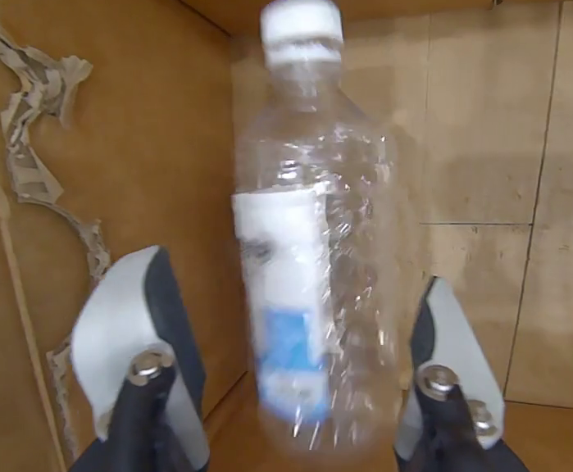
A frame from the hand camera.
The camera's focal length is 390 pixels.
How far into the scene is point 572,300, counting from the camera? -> 210 millimeters.
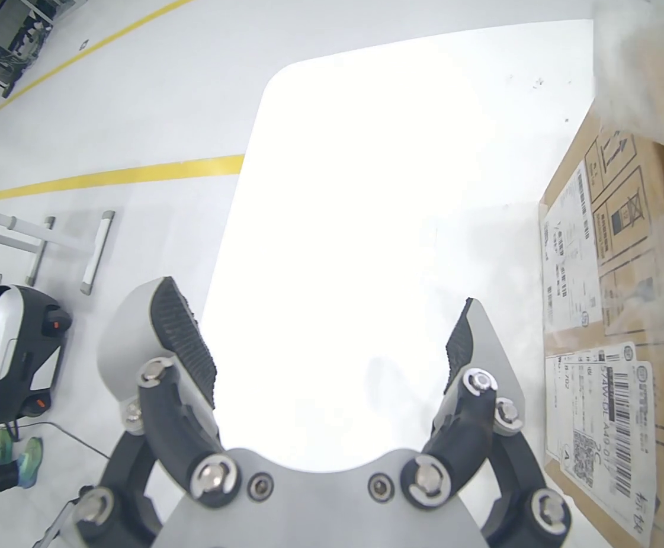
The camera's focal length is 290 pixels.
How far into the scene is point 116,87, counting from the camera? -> 1859 millimeters.
